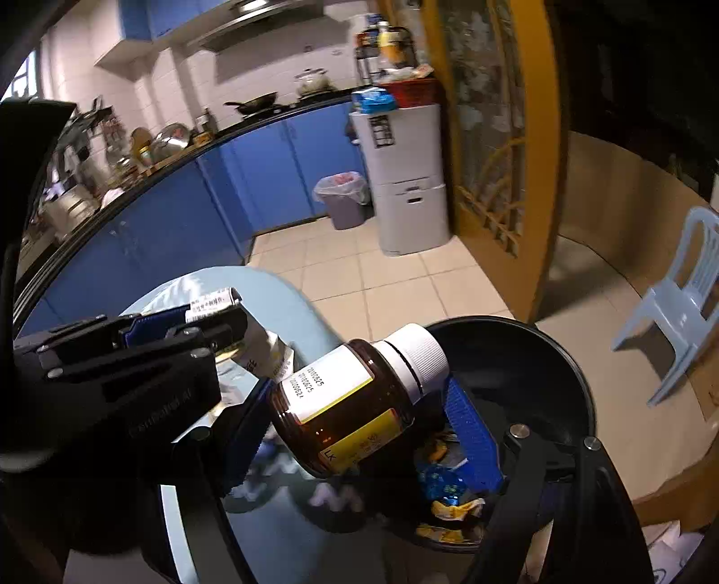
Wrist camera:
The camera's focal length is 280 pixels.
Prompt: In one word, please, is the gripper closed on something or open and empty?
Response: Closed

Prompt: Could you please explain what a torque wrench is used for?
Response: A torque wrench is used to tighten a bolt or nut to a specific torque.

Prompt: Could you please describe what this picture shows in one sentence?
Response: A gripper holds a brown bottle with a white cap near a round black bin, in a tiled kitchen with blue cabinets.

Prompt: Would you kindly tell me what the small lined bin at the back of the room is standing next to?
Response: A white fridge-like unit

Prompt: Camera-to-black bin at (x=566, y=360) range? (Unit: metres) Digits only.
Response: 0.194

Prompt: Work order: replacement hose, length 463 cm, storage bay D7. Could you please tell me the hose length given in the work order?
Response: The hose length is 463 cm.

